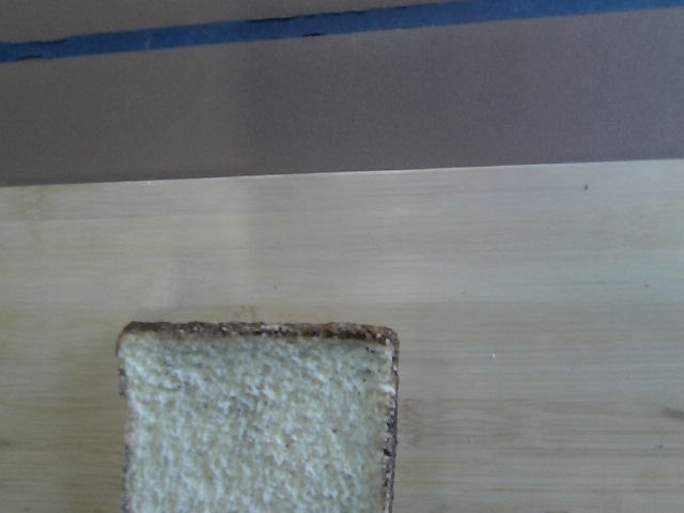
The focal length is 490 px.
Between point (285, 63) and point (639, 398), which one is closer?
point (639, 398)

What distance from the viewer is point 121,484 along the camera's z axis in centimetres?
20.7

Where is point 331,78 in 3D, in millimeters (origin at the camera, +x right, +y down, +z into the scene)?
(-5, -79, 221)

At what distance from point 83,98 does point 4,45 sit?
0.163 ft

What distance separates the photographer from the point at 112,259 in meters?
0.212

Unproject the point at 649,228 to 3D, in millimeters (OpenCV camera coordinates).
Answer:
(121, -11, 195)

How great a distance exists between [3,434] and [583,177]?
0.873 ft

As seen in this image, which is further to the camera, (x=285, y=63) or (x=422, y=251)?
(x=285, y=63)

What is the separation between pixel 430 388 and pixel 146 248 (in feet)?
0.433

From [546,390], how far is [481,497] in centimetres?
4.9

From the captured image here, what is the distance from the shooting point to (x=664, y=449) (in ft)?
0.625

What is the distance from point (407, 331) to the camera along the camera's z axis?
200 mm

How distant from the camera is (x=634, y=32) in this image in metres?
0.212

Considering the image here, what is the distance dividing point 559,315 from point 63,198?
8.44 inches

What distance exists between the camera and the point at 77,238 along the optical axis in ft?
0.701

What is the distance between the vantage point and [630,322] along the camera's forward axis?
194 mm

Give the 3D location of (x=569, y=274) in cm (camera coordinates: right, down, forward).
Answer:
(9.0, 0.8, 19.7)

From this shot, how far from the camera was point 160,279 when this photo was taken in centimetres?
21.0

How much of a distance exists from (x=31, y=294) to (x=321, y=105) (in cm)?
15.1

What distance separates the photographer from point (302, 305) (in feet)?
0.671
